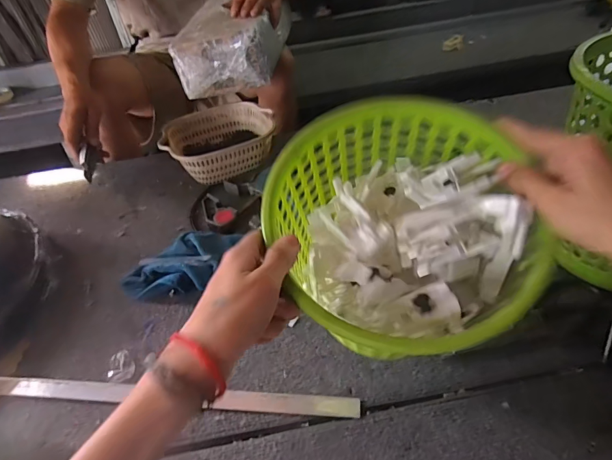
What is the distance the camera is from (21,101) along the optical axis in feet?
4.476

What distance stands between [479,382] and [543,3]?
1510 mm

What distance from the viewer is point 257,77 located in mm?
756

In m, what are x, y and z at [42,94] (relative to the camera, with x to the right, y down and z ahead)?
(-0.915, -0.468, 1.377)

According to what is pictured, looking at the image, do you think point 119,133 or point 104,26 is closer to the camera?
point 119,133

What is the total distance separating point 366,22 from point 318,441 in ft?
5.028

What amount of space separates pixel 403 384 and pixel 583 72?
36.9 cm

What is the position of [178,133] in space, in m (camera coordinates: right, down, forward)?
(-0.251, -0.190, 0.786)

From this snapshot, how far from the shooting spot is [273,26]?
790 mm

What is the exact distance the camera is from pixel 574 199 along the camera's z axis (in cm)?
25.0

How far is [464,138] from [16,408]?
0.560 metres

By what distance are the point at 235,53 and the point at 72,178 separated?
0.438 meters

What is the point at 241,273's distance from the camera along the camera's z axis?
0.790ft

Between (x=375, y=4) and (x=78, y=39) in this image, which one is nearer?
(x=78, y=39)

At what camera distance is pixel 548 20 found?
1409 mm

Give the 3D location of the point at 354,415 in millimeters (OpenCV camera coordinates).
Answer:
(51, 197, 421)

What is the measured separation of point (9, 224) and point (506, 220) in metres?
0.730

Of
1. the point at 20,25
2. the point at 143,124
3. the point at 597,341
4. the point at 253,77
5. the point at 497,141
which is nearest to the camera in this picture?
the point at 497,141

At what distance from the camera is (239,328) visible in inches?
8.62

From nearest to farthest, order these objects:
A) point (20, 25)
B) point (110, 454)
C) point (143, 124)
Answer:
point (110, 454)
point (143, 124)
point (20, 25)

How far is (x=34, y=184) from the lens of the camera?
80.7 centimetres

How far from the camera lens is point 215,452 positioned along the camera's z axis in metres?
0.403

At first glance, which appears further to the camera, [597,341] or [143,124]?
[143,124]
